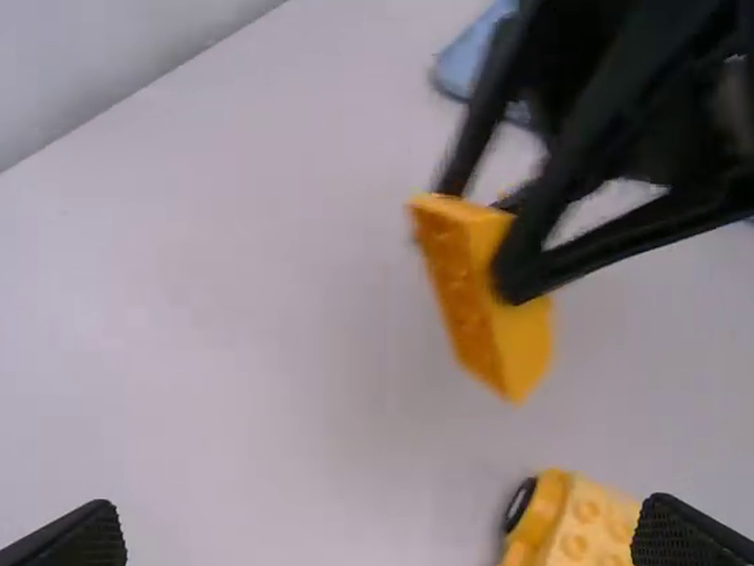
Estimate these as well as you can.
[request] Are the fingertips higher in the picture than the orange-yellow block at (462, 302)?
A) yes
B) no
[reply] B
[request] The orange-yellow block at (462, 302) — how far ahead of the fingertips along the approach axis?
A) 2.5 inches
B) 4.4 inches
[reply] A
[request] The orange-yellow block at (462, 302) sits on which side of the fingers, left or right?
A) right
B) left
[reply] A
